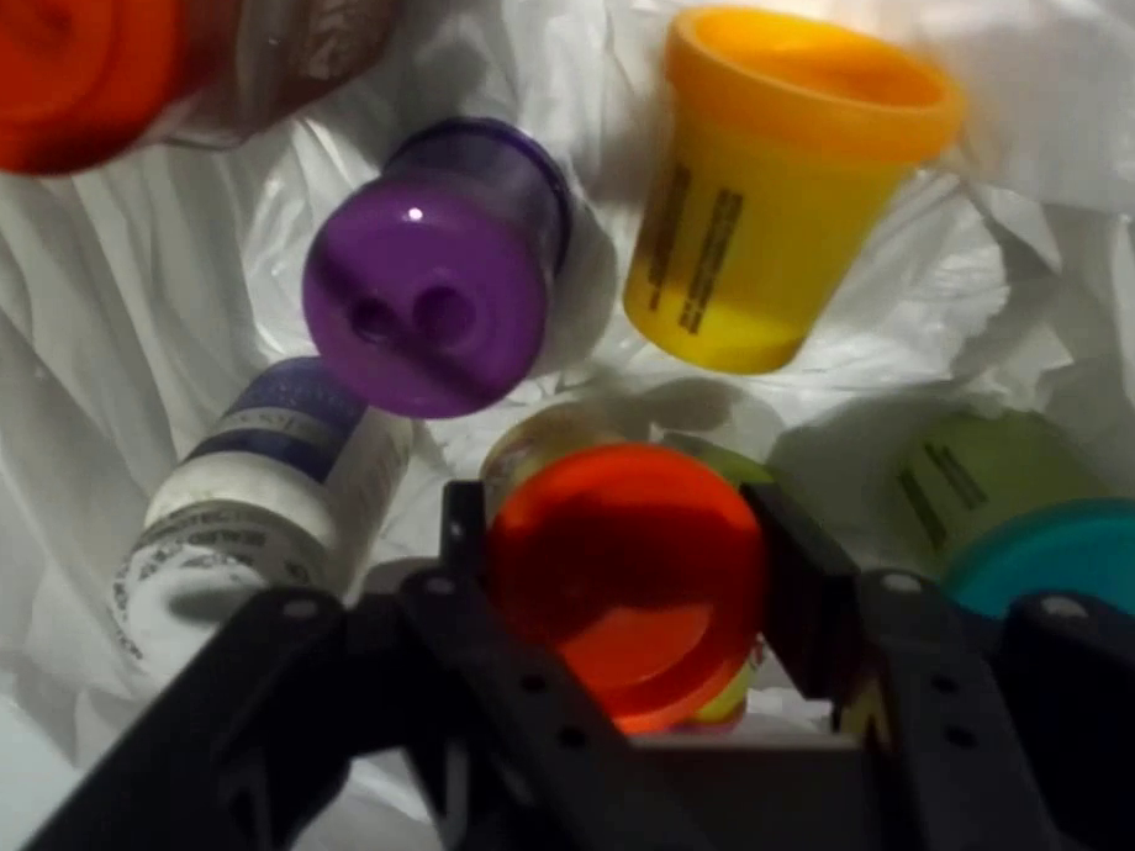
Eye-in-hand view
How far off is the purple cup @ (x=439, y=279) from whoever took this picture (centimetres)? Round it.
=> 16 cm
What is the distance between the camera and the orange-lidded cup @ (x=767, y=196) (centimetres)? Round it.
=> 15 cm
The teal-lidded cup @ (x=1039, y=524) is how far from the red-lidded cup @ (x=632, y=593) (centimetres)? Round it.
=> 8 cm
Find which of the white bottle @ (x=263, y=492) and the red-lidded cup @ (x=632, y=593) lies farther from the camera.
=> the white bottle
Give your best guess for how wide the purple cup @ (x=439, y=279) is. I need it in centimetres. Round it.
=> 4 cm
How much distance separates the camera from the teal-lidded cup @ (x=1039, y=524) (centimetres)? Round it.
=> 16 cm
